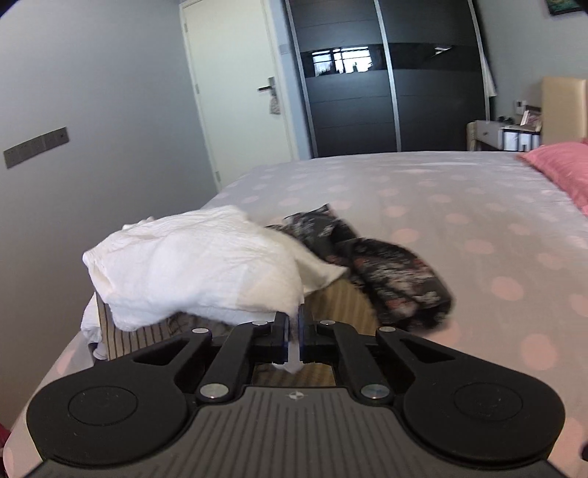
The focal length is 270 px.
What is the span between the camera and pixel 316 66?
1995 millimetres

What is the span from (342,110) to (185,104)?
1.41 m

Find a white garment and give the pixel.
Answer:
(199,264)

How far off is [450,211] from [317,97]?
6.250 ft

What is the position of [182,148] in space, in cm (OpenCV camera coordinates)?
(-97.6, -83.6, 210.7)

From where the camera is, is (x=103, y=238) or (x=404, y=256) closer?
(x=404, y=256)

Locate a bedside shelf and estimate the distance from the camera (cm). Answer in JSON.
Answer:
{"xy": [507, 136], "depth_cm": 126.8}

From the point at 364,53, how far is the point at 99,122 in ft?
6.85

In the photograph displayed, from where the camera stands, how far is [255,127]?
232.9 centimetres

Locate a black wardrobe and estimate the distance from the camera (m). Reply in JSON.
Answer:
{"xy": [397, 96], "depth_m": 1.980}

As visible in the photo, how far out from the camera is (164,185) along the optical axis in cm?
190.1

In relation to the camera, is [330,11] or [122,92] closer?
[122,92]

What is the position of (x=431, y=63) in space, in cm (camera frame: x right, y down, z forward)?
(116.0, -157.3, 175.3)

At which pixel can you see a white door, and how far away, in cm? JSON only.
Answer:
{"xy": [235, 84], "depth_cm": 214.6}

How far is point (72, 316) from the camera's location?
3.582ft

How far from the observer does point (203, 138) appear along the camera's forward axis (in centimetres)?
240.8

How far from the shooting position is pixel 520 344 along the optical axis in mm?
281

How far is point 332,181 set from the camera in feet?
3.48

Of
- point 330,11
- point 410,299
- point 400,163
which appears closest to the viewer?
point 410,299

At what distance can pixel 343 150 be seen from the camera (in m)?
2.32

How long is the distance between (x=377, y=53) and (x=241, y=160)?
5.307 ft
